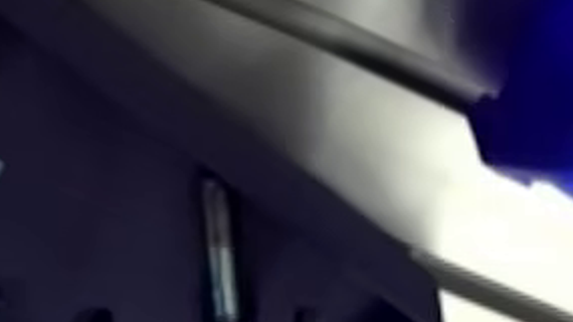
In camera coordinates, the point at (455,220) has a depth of 0.206 metres.
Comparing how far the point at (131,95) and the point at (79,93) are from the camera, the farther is the point at (79,93).
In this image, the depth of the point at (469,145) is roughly 0.197 metres.
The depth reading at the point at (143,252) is 0.212 metres.
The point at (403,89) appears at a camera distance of 0.193 metres.
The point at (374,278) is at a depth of 0.181 metres.
